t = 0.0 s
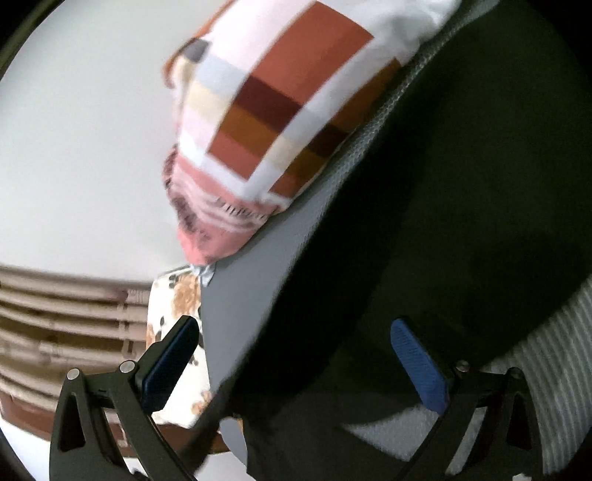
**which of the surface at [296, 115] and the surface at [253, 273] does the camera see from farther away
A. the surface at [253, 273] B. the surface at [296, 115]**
A

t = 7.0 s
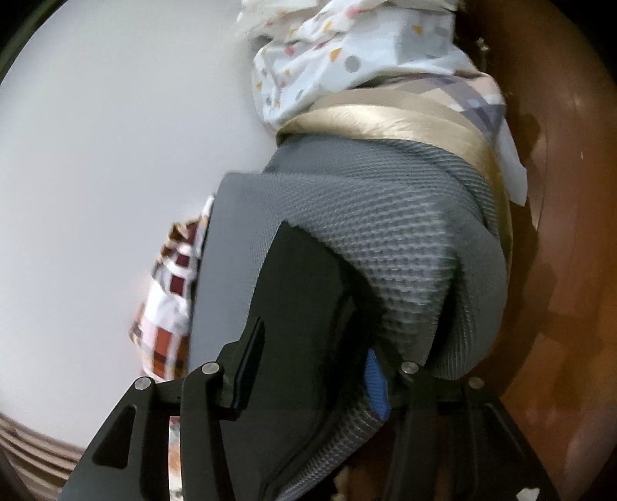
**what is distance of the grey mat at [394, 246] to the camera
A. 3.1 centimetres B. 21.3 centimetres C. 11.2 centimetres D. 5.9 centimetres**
C

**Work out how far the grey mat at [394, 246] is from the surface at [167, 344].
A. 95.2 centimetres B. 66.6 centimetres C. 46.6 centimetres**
B

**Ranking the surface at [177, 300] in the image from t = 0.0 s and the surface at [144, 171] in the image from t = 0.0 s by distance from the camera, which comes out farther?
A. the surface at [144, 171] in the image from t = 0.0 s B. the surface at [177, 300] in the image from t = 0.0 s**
B

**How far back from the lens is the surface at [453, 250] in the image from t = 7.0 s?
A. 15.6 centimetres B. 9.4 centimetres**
B

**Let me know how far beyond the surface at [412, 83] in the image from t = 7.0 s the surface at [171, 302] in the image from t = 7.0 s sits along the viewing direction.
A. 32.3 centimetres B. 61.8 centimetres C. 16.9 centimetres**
A

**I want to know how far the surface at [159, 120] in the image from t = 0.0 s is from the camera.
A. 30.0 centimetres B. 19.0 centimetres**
A

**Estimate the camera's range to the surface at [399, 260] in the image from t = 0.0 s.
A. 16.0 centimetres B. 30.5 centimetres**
A

